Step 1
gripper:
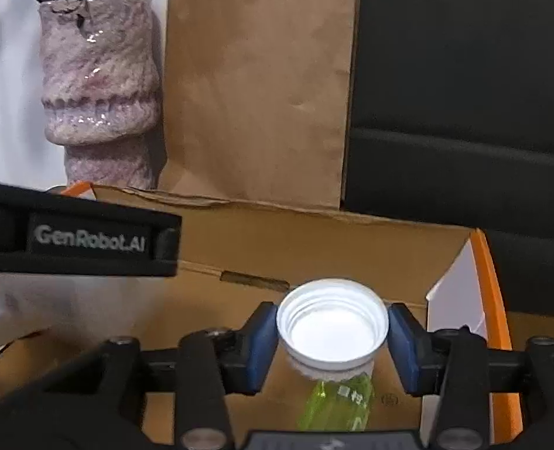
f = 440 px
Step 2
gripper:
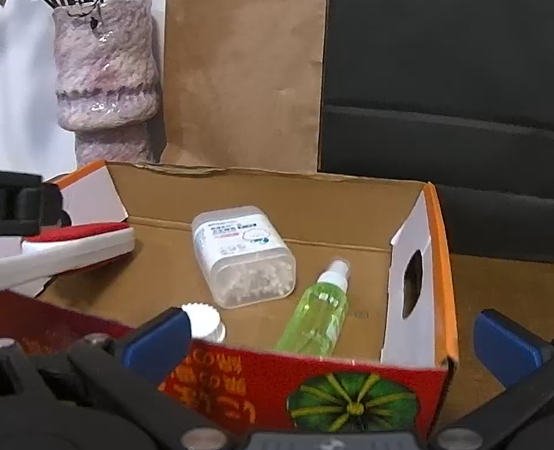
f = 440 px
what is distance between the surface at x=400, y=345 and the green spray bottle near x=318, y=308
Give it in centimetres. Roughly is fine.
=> Approximately 6 cm.
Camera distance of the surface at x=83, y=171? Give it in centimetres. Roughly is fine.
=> Approximately 39 cm.
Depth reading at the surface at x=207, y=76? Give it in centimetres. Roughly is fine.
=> Approximately 45 cm.
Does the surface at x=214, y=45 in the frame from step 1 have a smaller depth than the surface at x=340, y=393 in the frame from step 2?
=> No.
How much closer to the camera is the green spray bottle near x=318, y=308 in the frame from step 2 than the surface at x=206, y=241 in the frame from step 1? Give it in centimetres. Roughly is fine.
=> 8 cm.
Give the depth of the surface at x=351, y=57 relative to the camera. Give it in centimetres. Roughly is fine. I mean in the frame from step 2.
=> Approximately 35 cm.
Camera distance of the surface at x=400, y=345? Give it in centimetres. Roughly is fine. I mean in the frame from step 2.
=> Approximately 23 cm.
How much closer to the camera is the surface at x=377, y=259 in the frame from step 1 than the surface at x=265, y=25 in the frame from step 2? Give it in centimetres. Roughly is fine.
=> 10 cm.
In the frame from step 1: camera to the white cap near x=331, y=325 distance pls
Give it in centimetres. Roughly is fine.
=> Approximately 14 cm.
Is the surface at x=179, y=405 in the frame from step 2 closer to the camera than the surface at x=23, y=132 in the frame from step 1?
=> Yes.
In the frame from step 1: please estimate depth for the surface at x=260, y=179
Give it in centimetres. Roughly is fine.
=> Approximately 37 cm.
